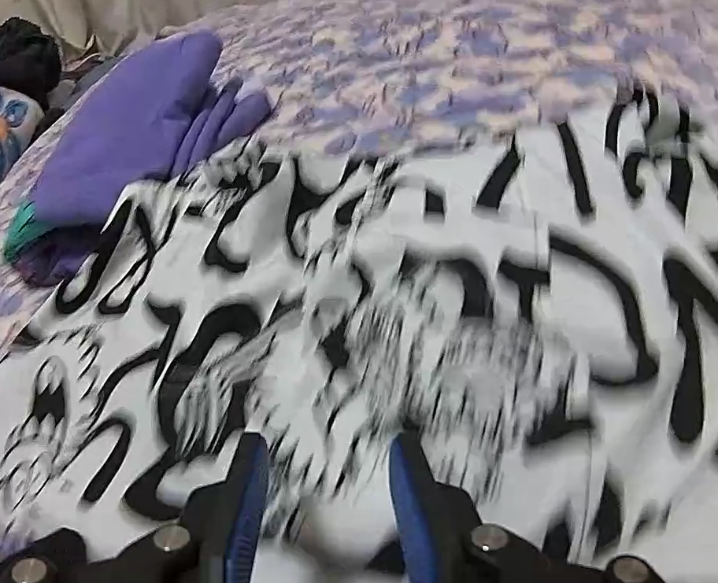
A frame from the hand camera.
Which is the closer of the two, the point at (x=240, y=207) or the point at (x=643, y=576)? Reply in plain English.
Between the point at (x=643, y=576) and the point at (x=240, y=207), the nearer to the camera turns out to be the point at (x=643, y=576).
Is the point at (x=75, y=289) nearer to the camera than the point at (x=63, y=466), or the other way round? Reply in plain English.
For the point at (x=63, y=466) versus the point at (x=75, y=289), closer to the camera is the point at (x=63, y=466).
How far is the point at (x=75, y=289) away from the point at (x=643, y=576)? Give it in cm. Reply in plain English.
The segment joining the point at (x=75, y=289) and the point at (x=643, y=576) has a length of 36.2 centimetres.
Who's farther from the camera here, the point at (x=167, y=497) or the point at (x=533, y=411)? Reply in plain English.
In this photo, of the point at (x=167, y=497) and the point at (x=533, y=411), the more distant one is the point at (x=167, y=497).
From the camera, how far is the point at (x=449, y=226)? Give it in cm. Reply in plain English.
The distance from the camera to the point at (x=449, y=226) is 22.4 centimetres.
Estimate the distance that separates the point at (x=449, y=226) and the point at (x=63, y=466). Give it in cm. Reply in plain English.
The distance from the point at (x=449, y=226) to the point at (x=63, y=466) is 24.2 centimetres.
